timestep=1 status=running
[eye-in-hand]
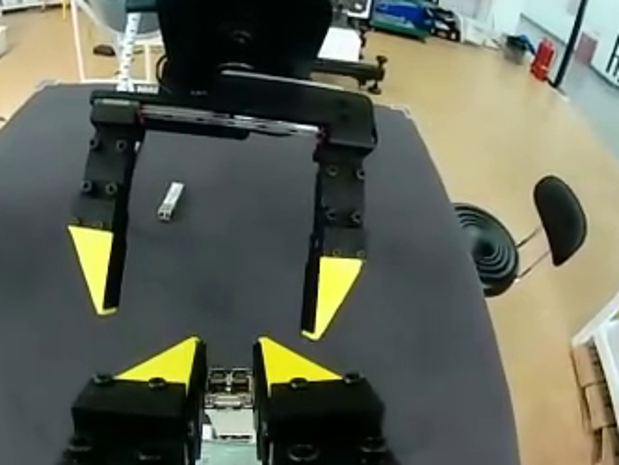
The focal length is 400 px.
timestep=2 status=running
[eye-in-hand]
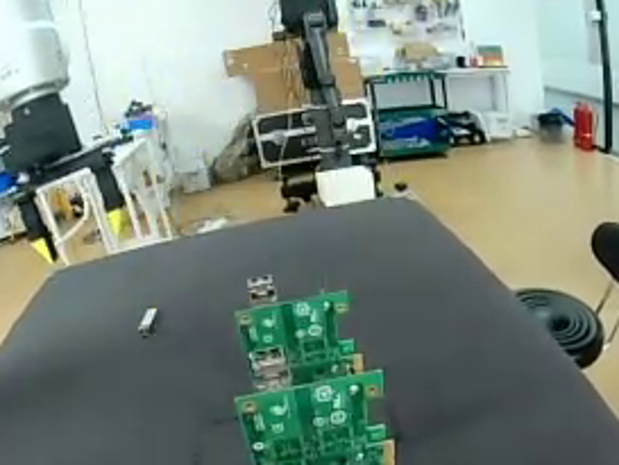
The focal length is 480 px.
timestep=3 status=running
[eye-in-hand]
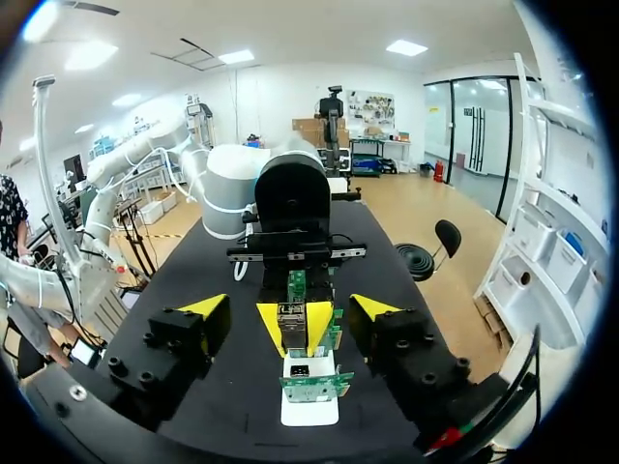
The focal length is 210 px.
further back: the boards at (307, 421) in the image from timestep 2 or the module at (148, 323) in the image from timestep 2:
the module
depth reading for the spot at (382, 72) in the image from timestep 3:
3090 mm
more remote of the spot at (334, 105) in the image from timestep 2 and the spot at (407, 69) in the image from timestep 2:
the spot at (407, 69) in the image from timestep 2
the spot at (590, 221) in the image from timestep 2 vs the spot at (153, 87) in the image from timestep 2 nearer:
the spot at (590, 221) in the image from timestep 2
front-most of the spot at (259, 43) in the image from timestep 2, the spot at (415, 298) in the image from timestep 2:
the spot at (415, 298) in the image from timestep 2
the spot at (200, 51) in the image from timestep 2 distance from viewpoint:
3794 mm
